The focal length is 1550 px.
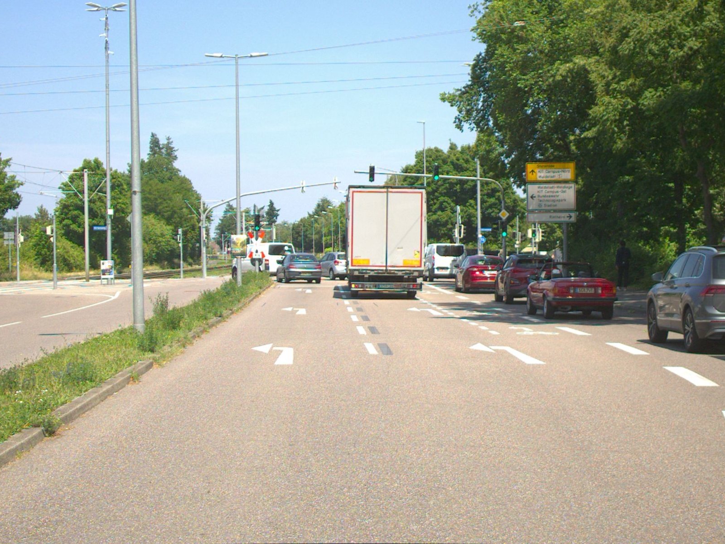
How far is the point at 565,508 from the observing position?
920cm

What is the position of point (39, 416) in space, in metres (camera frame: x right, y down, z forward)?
(-2.65, 1.18, 12.72)

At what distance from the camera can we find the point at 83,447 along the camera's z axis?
12.2 meters

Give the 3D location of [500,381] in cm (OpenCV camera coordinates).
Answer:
(161, 128, 1819)

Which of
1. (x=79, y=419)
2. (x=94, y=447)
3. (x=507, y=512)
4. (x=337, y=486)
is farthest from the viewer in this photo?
(x=79, y=419)

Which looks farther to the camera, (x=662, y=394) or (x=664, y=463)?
(x=662, y=394)

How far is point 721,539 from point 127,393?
371 inches

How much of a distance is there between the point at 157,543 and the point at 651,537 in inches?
103

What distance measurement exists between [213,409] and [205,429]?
5.73 feet

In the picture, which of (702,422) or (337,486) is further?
(702,422)

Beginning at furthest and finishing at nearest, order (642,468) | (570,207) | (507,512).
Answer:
(570,207)
(642,468)
(507,512)

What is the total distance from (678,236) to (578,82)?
25.4 feet

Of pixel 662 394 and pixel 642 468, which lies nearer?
pixel 642 468

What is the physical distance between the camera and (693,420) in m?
14.0

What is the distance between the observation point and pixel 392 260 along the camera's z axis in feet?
168

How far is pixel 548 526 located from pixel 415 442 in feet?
12.7

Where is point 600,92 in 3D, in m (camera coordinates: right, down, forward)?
(9.45, -7.06, 61.70)

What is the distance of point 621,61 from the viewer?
2033 inches

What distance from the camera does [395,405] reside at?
15381 millimetres

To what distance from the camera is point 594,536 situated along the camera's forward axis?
828cm

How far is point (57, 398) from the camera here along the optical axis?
15.3 metres

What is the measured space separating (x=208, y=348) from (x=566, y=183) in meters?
48.6

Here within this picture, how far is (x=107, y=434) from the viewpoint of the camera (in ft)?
42.4
